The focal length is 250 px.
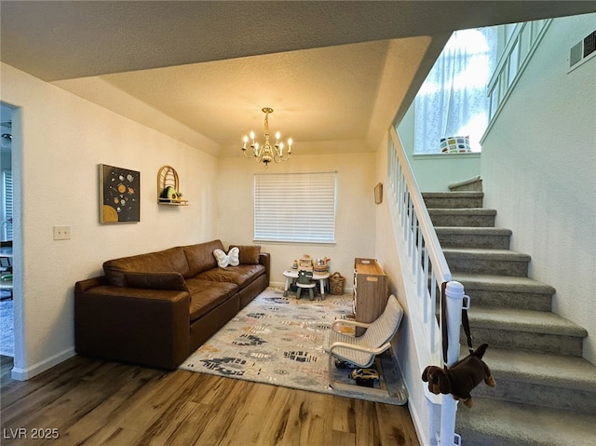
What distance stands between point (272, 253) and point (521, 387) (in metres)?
3.80

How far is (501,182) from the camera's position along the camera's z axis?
8.28 feet

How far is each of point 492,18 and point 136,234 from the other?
3715mm

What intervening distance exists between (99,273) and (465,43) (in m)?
6.13

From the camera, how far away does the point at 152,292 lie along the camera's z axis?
87.4 inches

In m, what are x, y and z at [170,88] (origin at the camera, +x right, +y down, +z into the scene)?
(-1.26, -1.33, 2.42)

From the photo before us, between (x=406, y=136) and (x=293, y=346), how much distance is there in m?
3.78

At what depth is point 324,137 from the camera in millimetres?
3865

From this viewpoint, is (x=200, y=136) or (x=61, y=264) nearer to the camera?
(x=61, y=264)

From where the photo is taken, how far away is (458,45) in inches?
159

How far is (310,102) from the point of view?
2691mm

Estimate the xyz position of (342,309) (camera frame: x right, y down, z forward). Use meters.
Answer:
(0.65, 1.27, 3.58)

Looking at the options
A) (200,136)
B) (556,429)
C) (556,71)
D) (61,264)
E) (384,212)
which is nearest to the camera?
(556,429)

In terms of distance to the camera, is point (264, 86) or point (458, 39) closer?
point (264, 86)

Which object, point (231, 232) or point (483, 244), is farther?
point (231, 232)

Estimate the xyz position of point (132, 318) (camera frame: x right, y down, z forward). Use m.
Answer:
(-1.44, 0.84, 2.13)

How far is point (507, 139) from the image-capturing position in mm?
2467

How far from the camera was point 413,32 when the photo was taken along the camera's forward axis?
1354mm

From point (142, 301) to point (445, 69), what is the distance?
17.7 ft

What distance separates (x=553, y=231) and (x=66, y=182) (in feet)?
13.3

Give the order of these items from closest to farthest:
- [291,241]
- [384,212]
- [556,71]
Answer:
[556,71] < [384,212] < [291,241]

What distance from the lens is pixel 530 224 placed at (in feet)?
6.71

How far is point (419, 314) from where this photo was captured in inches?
67.4
